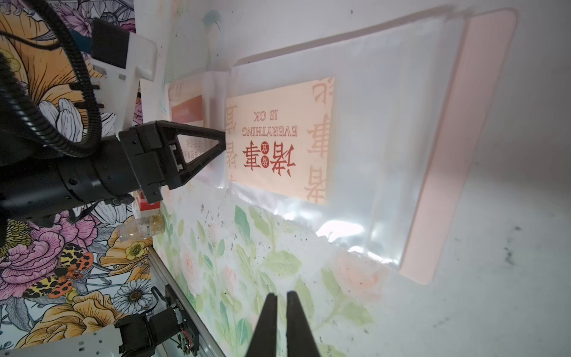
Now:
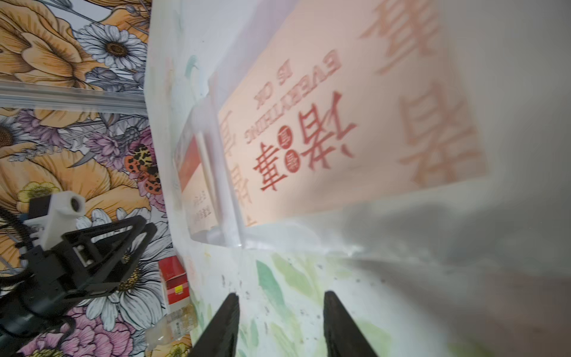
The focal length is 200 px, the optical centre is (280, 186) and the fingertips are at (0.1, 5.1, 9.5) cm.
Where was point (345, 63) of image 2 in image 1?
[298, 136]
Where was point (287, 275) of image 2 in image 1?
[256, 221]
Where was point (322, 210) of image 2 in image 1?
[274, 192]
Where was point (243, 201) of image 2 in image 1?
[230, 165]
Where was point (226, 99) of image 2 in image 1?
[237, 96]
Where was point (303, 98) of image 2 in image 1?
[278, 136]
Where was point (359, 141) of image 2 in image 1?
[294, 172]
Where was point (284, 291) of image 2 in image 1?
[251, 229]
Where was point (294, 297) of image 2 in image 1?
[257, 234]
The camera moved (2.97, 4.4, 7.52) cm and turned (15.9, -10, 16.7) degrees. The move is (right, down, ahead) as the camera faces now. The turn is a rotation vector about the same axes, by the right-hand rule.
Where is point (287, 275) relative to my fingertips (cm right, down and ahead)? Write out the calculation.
In image 1: (256, 221)
Lens distortion: small
Corrected for the turn = (256, 221) rotated by (-15.9, 10, -16.7) degrees = (311, 283)
Shift in x = 311 - 287 = 24 px
Pixels from centre = 311 - 280 = 31 px
Depth = (focal length · move right - pixels from centre · move ahead) / shift = (200 · 2.97 - 31 · 7.52) / 24 = (594 - 233.12) / 24 = 360.88 / 24 = 15.0 cm
Right of the camera ≈ 0.5 cm
Down from the camera ≈ 6.2 cm
Offset = (right, down, depth) - fingertips = (0.5, 6.2, 15.0) - (0.1, 5.1, 9.5) = (0.4, 1.1, 5.5) cm
Would the fingertips close on that exact spot? no
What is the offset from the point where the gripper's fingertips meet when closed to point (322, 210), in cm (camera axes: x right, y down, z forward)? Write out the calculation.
In image 1: (274, 192)
Lens distortion: small
Corrected for the turn = (274, 192) rotated by (-15.9, 10, -16.7) degrees = (320, 246)
Shift in y = 246 - 210 = 36 px
Pixels from centre = 246 - 186 = 60 px
Depth = (focal length · move down - pixels from centre · move ahead) / shift = (200 · 4.4 - 60 · 7.52) / 36 = (880 - 451.2) / 36 = 428.8 / 36 = 11.9 cm
Right of the camera = (x - centre x) · depth / focal length = (322 - 280) · 11.9 / 200 = 2.5 cm
Down from the camera = (y - centre y) · depth / focal length = (210 - 186) · 11.9 / 200 = 1.4 cm
Offset = (right, down, depth) - fingertips = (2.5, 1.4, 11.9) - (0.1, 5.1, 9.5) = (2.4, -3.7, 2.4) cm
Would the fingertips close on that exact spot? no
